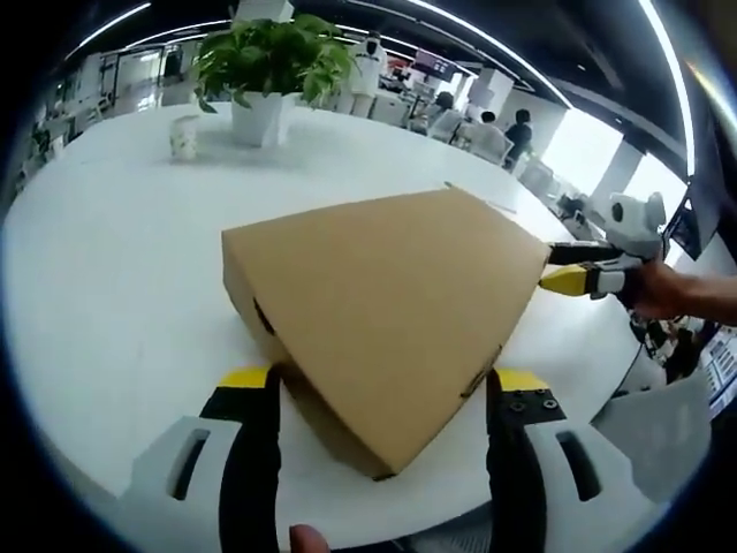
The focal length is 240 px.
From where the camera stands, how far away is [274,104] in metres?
0.367

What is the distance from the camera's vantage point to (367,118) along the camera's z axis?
271.7 cm

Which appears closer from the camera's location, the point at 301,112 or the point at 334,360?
the point at 334,360

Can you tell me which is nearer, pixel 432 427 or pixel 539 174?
pixel 432 427

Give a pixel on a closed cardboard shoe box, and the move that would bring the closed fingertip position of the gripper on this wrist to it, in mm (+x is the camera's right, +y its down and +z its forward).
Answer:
[386, 311], offset (6, -30, -12)

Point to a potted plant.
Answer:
[267,73]

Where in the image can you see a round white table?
(104, 300)

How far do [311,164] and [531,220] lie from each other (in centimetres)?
66.1

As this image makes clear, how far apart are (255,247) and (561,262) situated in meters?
0.322

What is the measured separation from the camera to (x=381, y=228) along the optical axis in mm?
160

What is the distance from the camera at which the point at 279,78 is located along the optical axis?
1.051ft

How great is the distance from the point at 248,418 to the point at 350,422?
0.120ft

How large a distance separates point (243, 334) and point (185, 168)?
0.360 metres

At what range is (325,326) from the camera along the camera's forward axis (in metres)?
0.098

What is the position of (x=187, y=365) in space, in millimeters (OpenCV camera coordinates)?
(-153, 78, 138)

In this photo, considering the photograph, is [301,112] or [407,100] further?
[407,100]

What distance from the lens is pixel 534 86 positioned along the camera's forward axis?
3.880 meters

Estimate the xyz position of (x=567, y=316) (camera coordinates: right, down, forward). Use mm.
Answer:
(354, 91, 354)

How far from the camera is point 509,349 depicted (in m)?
0.257

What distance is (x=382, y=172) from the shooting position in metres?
0.502
